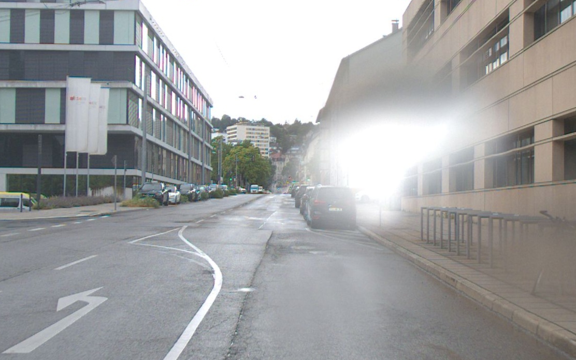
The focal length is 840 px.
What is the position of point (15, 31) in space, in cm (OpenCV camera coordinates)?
(-2501, -1293, 7741)

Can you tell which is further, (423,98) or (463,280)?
(423,98)

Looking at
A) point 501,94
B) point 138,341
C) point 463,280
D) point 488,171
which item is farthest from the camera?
point 488,171

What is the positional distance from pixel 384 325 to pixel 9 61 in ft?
242

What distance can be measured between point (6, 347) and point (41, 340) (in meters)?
0.49

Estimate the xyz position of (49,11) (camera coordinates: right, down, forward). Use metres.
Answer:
(-21.83, -14.72, 77.10)

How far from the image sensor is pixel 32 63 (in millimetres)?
77247

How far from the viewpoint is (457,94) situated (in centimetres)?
3797

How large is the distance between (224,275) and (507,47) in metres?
20.1

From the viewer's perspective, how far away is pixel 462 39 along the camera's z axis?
3663 centimetres

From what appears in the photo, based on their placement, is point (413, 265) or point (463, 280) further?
point (413, 265)

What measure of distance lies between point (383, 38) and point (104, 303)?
224ft

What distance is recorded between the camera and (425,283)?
13.7 meters

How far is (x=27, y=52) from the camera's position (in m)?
77.2

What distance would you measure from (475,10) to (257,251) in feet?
61.6

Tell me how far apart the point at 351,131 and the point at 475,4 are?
42.7 metres

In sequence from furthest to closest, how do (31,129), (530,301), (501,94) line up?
1. (31,129)
2. (501,94)
3. (530,301)

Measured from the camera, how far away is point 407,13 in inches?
2133

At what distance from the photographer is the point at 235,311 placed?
34.1ft

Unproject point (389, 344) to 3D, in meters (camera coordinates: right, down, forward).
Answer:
(1.02, 1.57, 8.32)

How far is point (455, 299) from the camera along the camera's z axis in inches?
465

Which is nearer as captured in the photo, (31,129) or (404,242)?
(404,242)

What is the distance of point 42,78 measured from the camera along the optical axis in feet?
253
